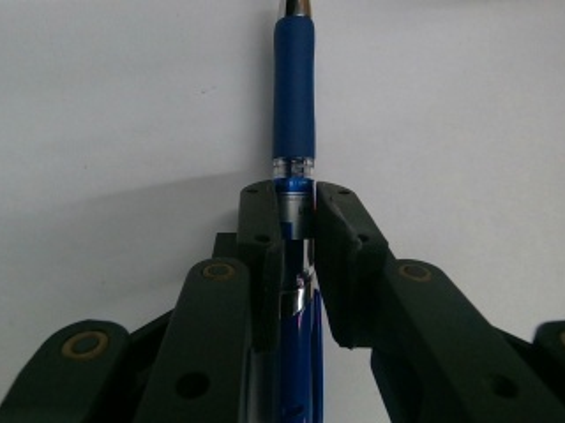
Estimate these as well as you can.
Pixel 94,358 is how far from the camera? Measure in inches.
about 2.1 in

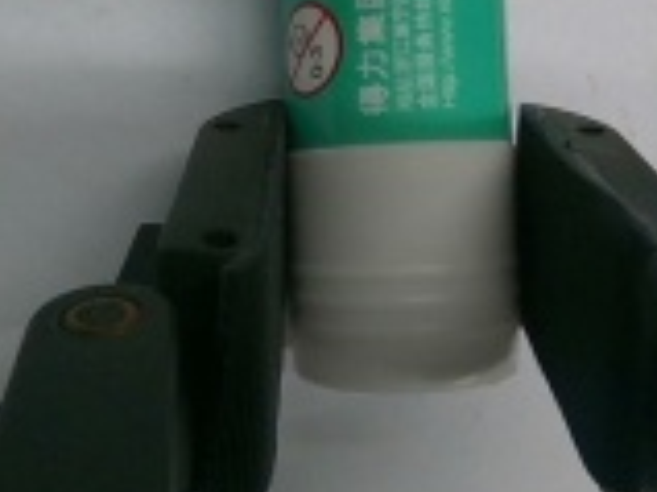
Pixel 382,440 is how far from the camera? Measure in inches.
about 4.7 in

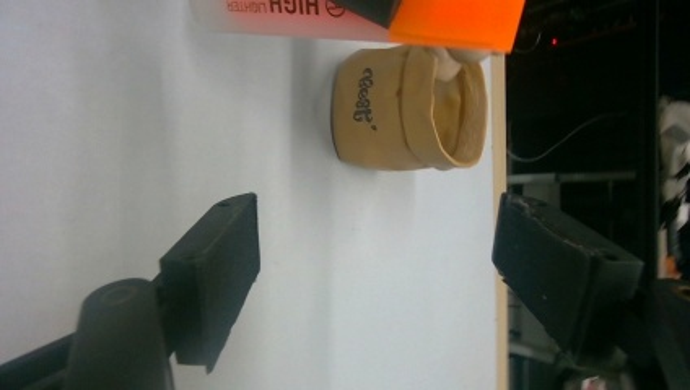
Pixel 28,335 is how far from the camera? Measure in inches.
about 5.0 in

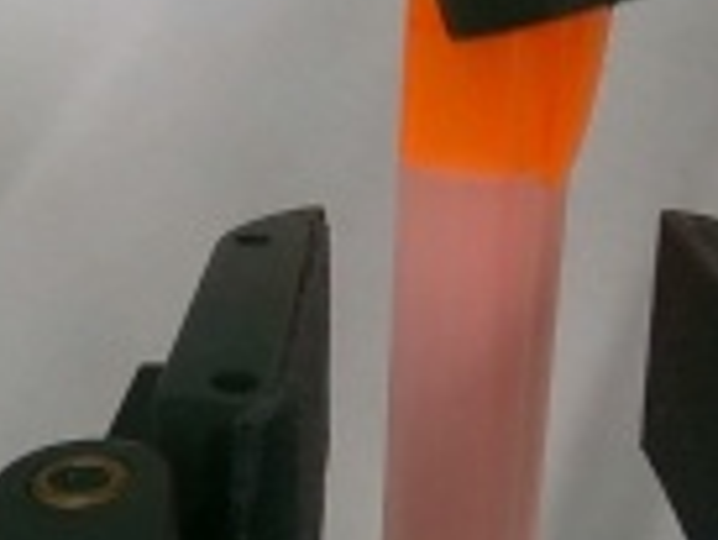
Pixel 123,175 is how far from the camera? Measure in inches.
about 8.6 in

